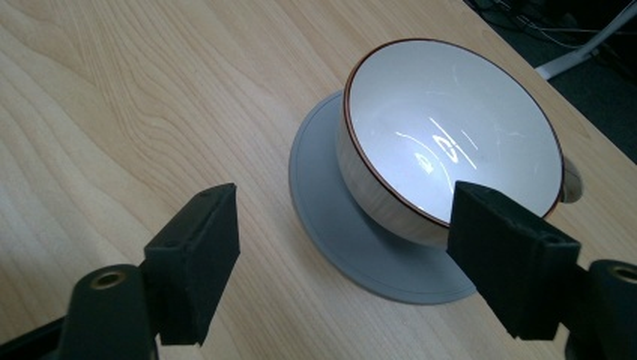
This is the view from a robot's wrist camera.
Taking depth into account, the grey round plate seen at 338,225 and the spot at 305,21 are 0.18 meters apart.
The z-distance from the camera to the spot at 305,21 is 0.27 meters.
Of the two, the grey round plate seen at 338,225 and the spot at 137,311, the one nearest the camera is the spot at 137,311.
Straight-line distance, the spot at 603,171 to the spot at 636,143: 1.66 meters.
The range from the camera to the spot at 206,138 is 0.20 meters.
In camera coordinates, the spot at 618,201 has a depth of 0.27 meters.
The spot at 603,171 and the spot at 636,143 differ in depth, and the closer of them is the spot at 603,171.
